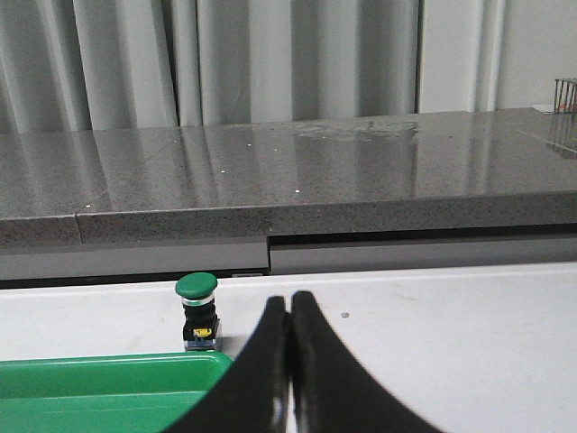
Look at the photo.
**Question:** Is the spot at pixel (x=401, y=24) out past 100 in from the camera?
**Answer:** No.

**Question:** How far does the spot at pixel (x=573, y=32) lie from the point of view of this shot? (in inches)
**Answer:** It's roughly 40.7 in from the lens.

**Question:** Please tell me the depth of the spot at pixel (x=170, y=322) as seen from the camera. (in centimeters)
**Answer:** Maybe 48.4 cm.

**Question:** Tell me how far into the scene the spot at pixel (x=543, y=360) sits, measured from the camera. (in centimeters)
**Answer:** Its depth is about 39.8 cm.

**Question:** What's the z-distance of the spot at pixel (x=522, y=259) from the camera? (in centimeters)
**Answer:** I'd say 56.0 cm.

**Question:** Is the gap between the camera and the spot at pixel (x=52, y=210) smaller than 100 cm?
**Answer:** Yes.

